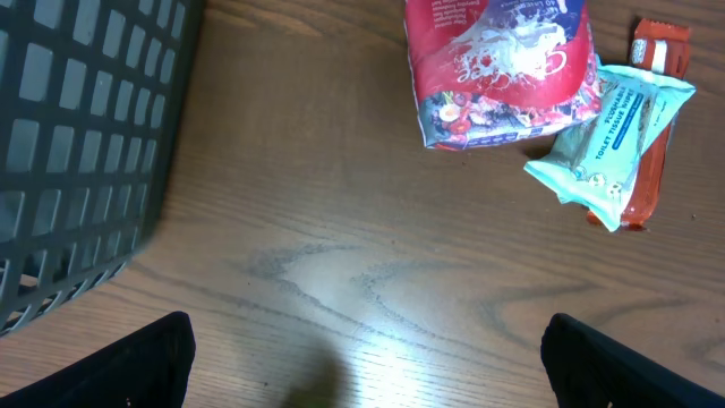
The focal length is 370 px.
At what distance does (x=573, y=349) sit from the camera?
83 mm

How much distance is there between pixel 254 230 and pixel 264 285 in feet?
0.172

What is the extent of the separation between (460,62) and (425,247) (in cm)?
15.9

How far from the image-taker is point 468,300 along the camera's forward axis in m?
0.337

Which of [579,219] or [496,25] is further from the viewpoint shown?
[579,219]

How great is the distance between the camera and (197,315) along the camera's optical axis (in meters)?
0.353

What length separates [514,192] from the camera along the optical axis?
32.8cm

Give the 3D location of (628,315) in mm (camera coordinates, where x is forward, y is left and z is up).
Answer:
(329, -237, -100)

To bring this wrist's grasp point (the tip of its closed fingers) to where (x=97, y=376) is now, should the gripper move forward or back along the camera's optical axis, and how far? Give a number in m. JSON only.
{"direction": "back", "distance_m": 0.029}

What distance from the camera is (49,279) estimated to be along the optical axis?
222 mm

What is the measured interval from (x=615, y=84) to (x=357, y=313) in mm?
286

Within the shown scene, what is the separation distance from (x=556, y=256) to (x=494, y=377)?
0.414 ft

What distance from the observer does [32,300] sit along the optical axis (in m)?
0.212

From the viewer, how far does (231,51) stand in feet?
1.100

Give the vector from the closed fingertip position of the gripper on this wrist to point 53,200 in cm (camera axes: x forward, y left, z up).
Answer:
(11.2, 17.6, 3.6)

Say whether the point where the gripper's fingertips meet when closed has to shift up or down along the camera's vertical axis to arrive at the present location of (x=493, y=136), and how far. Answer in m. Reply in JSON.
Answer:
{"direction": "up", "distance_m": 0.085}

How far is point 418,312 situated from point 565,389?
0.260 meters

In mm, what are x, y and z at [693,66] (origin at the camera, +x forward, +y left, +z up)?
(313, -282, 119)

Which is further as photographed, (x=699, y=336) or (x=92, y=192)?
(x=699, y=336)

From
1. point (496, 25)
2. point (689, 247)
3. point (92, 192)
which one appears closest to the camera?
point (92, 192)

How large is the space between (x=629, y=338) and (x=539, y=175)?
0.178 metres

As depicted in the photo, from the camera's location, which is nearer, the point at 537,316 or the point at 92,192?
the point at 92,192

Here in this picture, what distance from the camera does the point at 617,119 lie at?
0.903 ft

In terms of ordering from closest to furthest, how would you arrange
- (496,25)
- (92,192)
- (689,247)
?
(92,192)
(496,25)
(689,247)

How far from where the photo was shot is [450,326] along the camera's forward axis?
339mm

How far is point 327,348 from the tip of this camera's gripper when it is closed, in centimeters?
27.4

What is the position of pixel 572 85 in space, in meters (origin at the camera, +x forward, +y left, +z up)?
(0.266, -0.151, 0.087)
